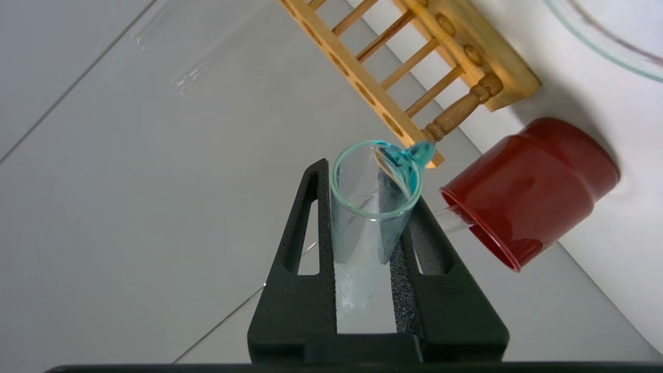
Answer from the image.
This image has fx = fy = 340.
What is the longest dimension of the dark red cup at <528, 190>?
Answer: 11.3 cm
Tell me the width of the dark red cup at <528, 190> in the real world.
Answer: 7.5 cm
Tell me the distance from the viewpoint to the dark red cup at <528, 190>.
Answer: 21.7 cm
